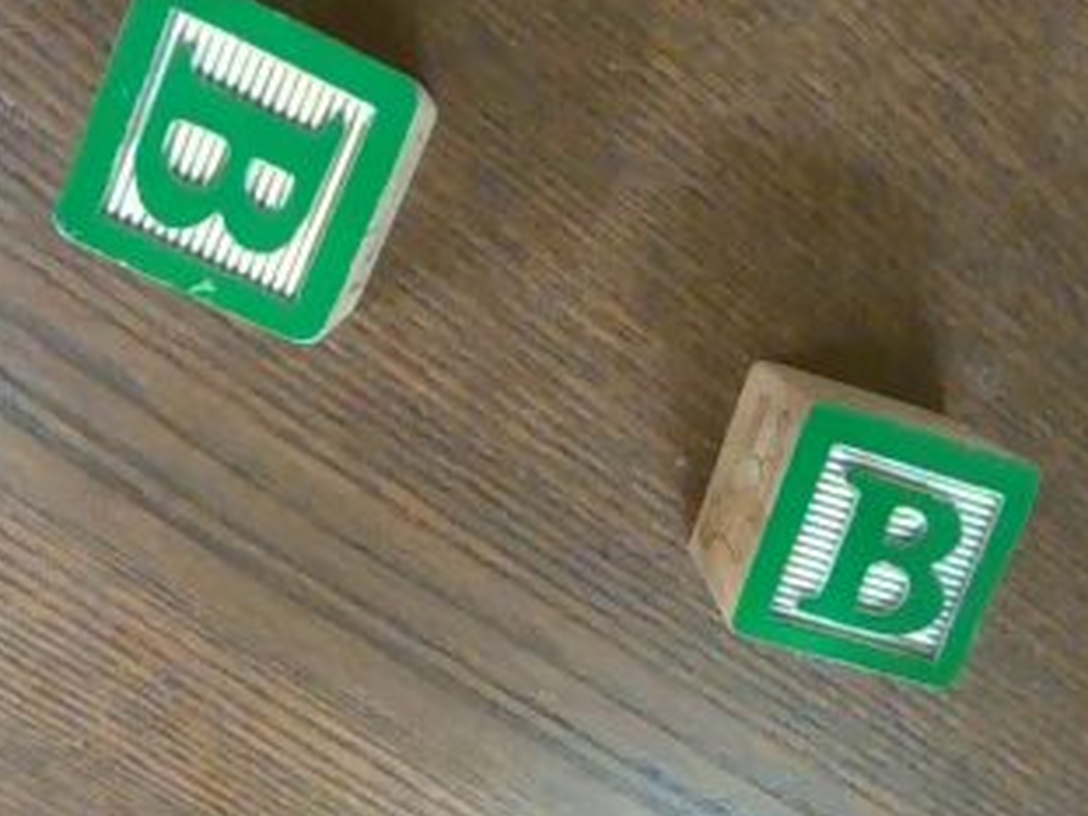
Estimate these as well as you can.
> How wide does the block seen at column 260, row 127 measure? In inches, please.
Roughly 1.2 inches.
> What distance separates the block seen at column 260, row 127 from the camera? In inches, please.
Around 4.6 inches.
